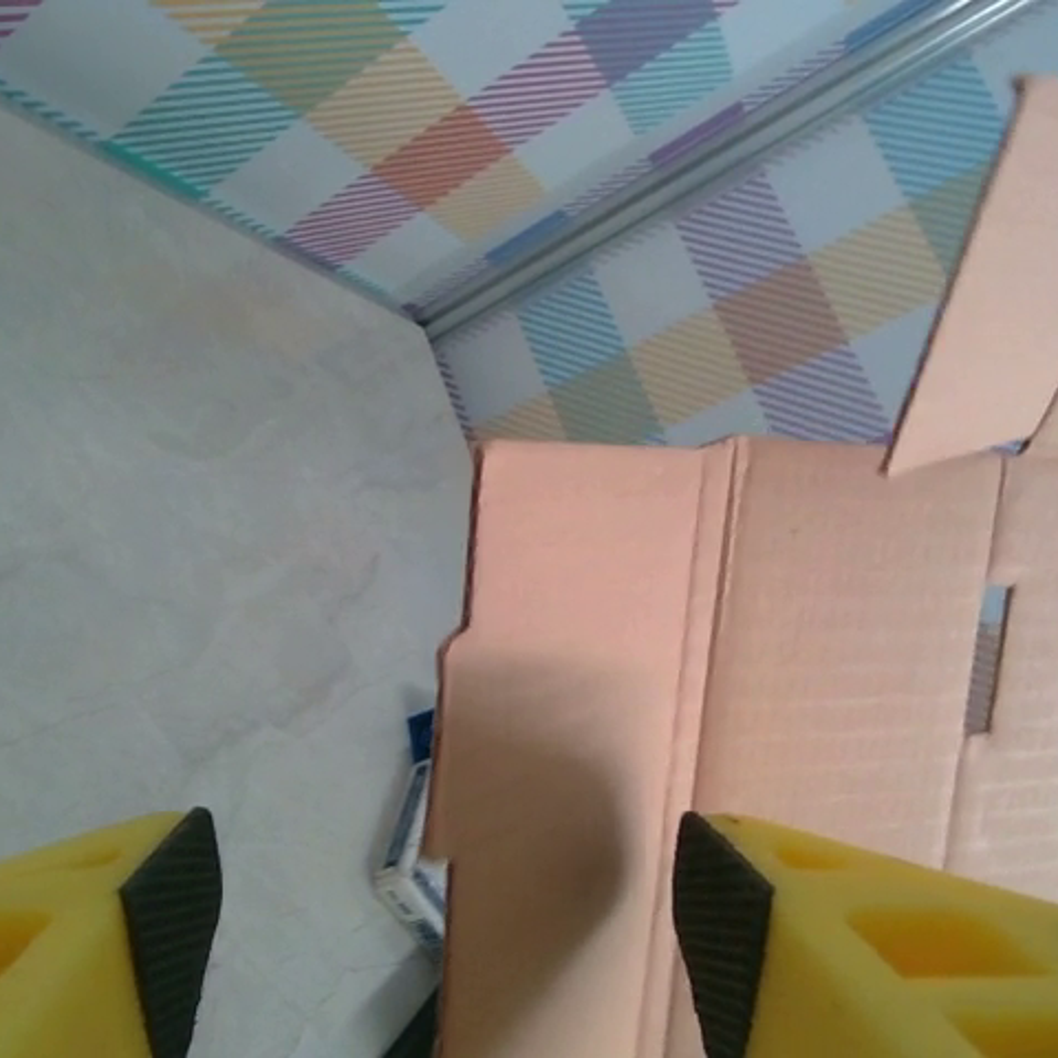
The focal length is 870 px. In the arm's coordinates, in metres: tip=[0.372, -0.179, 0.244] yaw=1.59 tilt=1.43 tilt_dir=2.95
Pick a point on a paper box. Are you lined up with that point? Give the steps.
Paper box: pixel (728, 627)
Where the gripper would land if lowered straight down: (439, 862)
Error right in the picture ≈ 0.014 m
Error up in the picture ≈ 0.027 m
Picture right, in the arm's axes = (cos(yaw), sin(yaw)) = (cos(1.59), sin(1.59)) = (-0.019, 1.000)
Picture up, in the arm's axes = (-sin(yaw), cos(yaw)) = (-1.000, -0.019)
Move = error right × picture right + error up × picture up = 0.014 × (-0.019, 1.000) + 0.027 × (-1.000, -0.019) = (-0.027, 0.013) m
Target = tip + move = (0.372, -0.179) + (-0.027, 0.013) = (0.345, -0.166) m
Distance to move = √((-0.027)² + 0.013²) = 0.030 m
Lined up (within 0.02 m)? 0.030 ≥ 0.02, so no
